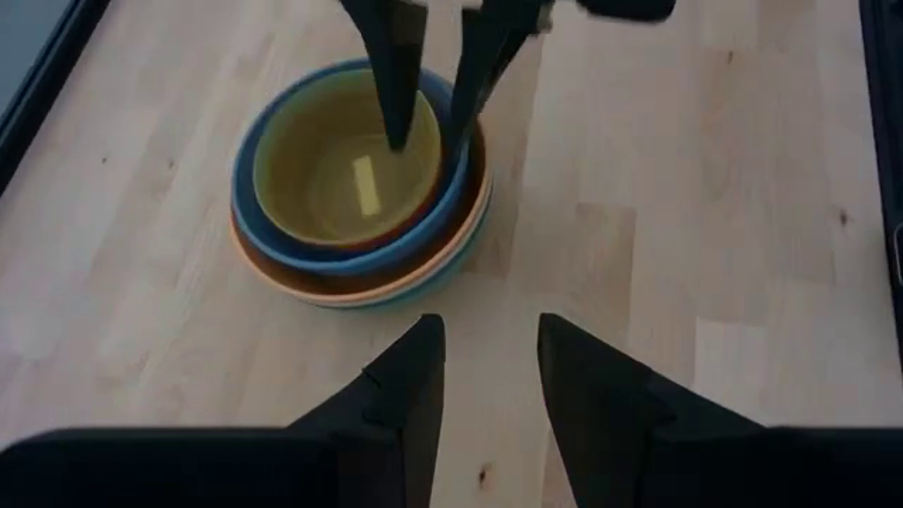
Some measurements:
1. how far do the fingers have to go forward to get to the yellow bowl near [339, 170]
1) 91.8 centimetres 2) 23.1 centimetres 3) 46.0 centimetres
2)
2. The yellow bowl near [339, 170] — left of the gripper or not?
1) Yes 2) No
1)
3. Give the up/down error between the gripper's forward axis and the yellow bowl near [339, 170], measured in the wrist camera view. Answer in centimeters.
0.3 centimetres up.
